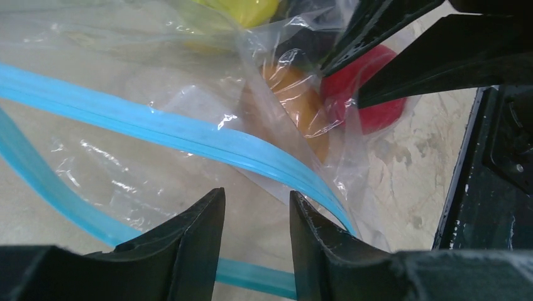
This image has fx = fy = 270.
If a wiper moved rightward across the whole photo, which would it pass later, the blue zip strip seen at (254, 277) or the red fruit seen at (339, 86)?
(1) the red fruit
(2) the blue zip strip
1
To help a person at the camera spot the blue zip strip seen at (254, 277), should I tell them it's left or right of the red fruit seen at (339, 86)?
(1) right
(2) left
2
